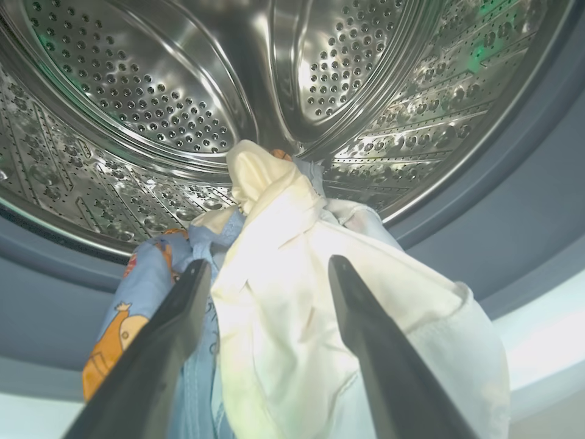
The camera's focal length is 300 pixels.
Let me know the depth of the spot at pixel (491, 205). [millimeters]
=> ~163 millimeters
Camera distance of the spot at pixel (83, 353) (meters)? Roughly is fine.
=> ~0.12 meters
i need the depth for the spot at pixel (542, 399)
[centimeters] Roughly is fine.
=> ~17 centimeters
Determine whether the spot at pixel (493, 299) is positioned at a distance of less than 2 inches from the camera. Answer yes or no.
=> No
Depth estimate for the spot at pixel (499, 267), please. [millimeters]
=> ~143 millimeters
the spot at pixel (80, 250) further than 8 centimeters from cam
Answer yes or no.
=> Yes
